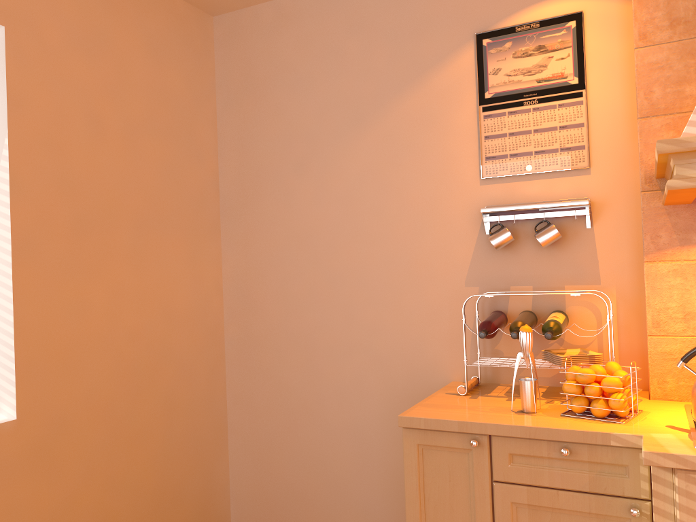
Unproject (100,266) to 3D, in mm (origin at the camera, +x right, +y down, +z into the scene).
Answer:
(-989, 20, 2414)

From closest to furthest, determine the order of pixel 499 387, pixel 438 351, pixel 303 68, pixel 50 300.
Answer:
pixel 50 300 < pixel 499 387 < pixel 438 351 < pixel 303 68

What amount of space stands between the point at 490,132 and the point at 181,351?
169 cm

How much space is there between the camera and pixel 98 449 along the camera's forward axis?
2366 millimetres

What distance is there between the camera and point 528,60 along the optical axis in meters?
2.41

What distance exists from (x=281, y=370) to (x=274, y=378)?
59 mm

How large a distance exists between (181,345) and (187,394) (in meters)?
0.24

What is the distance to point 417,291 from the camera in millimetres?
2624

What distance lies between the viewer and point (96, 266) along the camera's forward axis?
239 cm

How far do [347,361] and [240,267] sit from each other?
739mm

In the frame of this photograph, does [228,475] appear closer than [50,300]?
No

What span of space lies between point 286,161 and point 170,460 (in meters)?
1.48

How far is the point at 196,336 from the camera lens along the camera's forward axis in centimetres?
290

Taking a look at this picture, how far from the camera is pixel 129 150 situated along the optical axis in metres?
2.57

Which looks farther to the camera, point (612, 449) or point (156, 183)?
point (156, 183)

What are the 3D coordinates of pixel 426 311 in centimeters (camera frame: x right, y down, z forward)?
(34, 22, 261)

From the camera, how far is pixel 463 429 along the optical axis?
1902 millimetres

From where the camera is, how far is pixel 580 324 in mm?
2326

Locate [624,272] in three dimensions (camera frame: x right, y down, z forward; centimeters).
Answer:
(104, 4, 225)

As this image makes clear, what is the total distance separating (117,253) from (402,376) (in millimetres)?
1320

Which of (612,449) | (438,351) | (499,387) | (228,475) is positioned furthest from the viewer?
(228,475)

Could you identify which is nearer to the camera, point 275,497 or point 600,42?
point 600,42

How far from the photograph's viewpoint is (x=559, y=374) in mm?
2362
